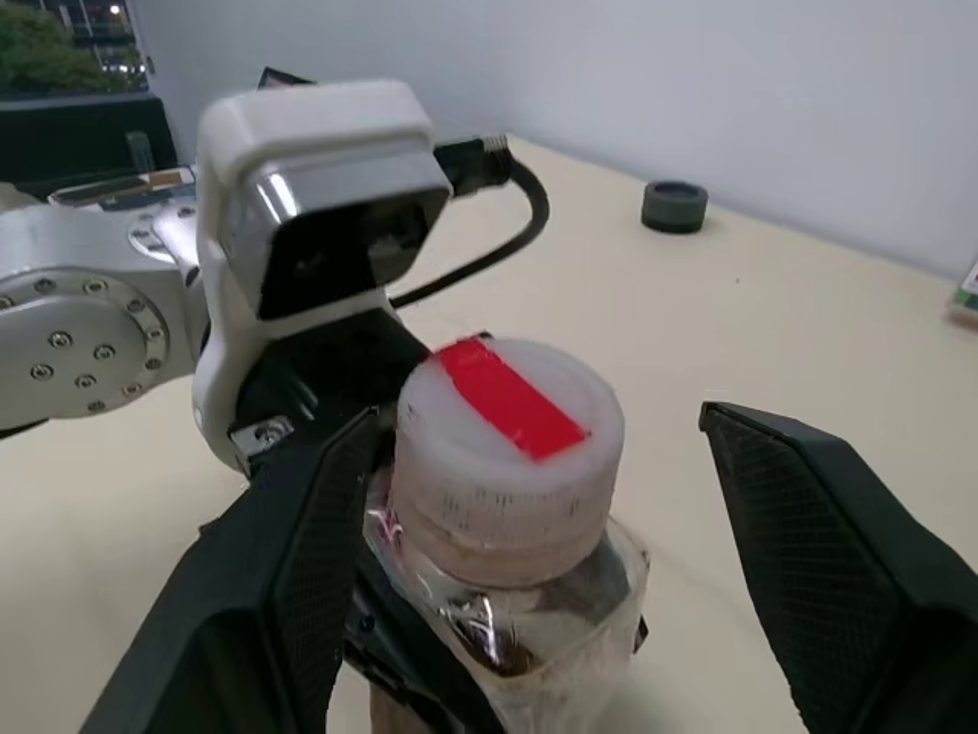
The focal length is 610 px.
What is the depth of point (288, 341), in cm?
16.0
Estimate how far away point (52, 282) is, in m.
0.178
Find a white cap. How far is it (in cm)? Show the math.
Position in the image: (505, 519)
Opposite edges: (395, 454), (616, 472)
Apparent size = sqrt((616 - 395)^2 + (472 - 454)^2) = 222 px
Actual size ≈ 4.1 cm
Distance = focal length * actual size / apparent size = 610 * 4.1 / 222 = 11.3 cm
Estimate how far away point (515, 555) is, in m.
0.109
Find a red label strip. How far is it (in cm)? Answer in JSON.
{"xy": [491, 386], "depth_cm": 11.8}
